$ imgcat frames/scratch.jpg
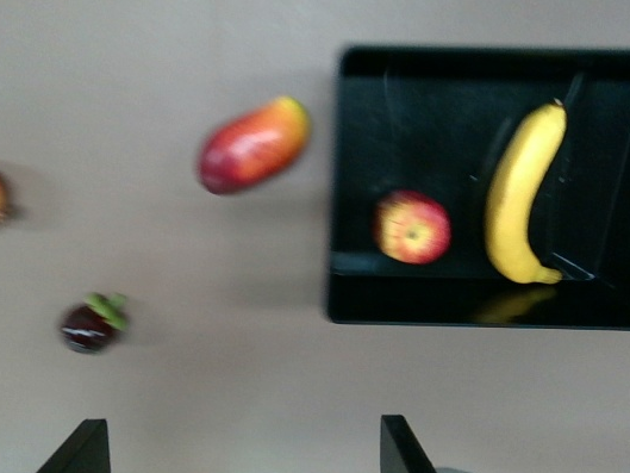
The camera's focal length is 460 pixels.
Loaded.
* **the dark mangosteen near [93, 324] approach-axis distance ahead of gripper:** 332 mm
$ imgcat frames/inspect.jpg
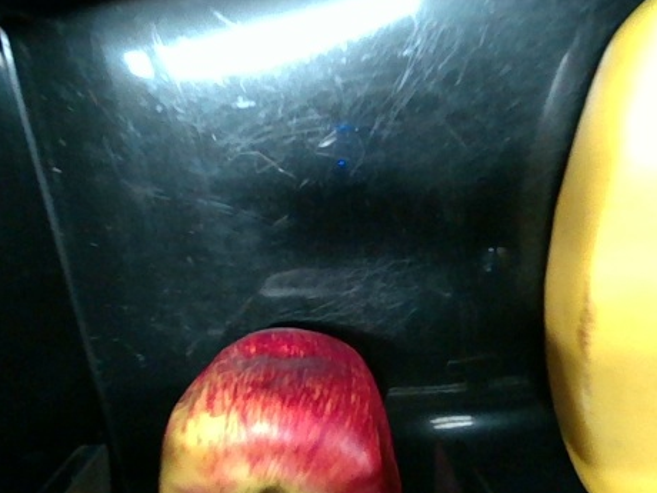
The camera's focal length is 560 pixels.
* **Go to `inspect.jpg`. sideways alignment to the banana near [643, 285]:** right by 99 mm
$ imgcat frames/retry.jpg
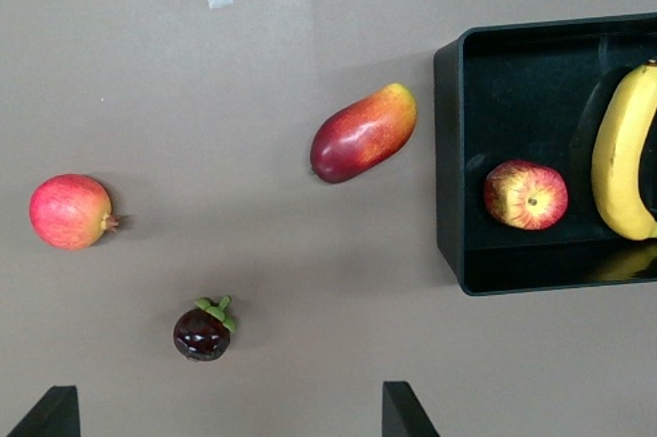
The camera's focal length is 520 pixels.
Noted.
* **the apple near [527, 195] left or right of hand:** right
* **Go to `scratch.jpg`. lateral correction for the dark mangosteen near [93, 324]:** left
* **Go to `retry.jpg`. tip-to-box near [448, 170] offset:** right by 188 mm, up by 62 mm and forward by 344 mm
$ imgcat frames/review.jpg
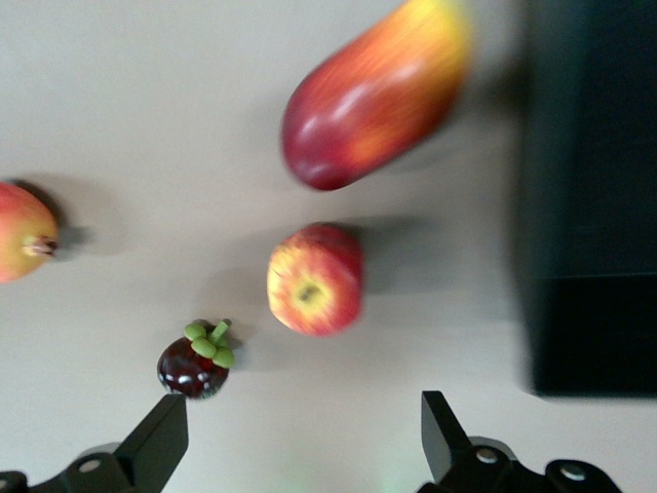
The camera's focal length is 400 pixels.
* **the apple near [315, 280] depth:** 253 mm
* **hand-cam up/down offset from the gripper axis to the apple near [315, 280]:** up by 35 mm
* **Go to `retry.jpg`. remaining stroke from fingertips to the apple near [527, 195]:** 333 mm
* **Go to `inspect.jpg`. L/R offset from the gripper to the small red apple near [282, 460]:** right by 3 mm
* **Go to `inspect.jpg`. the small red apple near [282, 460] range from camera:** 137 mm
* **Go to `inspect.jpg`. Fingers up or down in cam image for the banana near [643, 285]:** up
